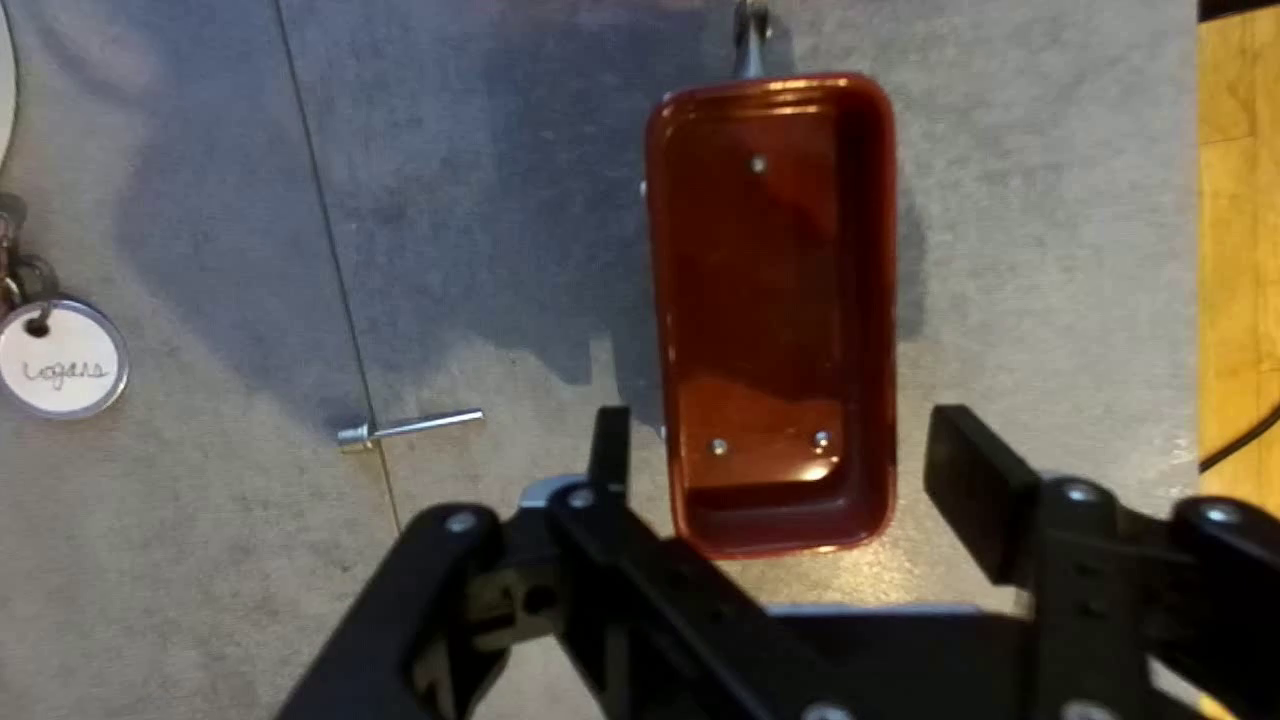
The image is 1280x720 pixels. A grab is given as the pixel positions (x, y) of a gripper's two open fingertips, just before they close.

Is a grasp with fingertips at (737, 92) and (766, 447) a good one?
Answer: No

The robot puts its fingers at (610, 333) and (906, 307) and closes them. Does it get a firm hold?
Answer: Yes

